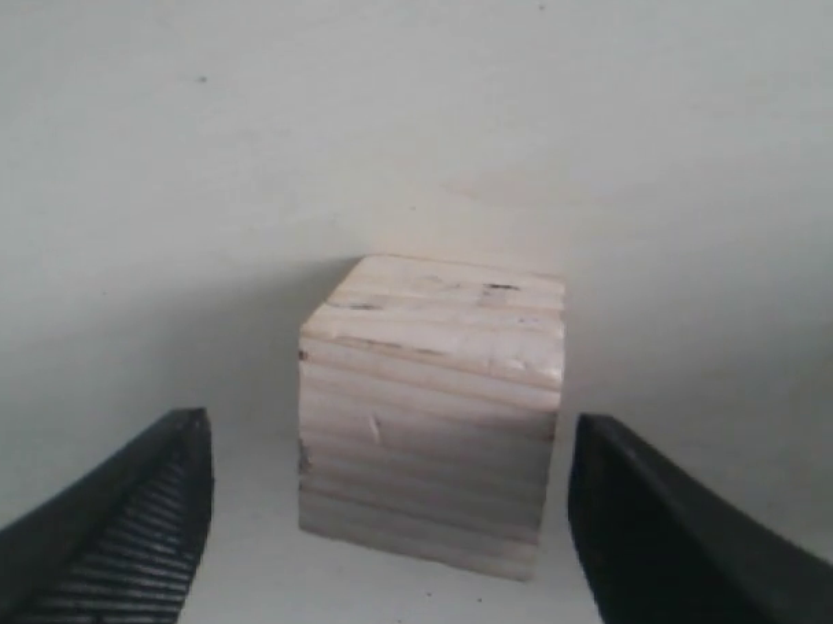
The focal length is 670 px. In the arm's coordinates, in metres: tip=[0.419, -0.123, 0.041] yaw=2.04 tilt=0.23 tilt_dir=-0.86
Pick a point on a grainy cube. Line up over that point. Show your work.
Grainy cube: pixel (428, 417)
Spot straight below the gripper: (415, 420)
Error right in the picture ≈ 0.003 m
Error up in the picture ≈ 0.001 m
Picture right, in the arm's axes = (cos(yaw), sin(yaw)) = (cos(2.04), sin(2.04)) = (-0.452, 0.892)
Picture up, in the arm's axes = (-sin(yaw), cos(yaw)) = (-0.892, -0.452)
Move = error right × picture right + error up × picture up = 0.003 × (-0.452, 0.892) + 0.001 × (-0.892, -0.452) = (-0.002, 0.002) m
New position = tip + move = (0.419, -0.123) + (-0.002, 0.002) = (0.417, -0.121) m
Length of the move = √((-0.002)² + 0.002²) = 0.003 m
Lined up before moving (within 0.02 m)? 0.003 < 0.02, so yes
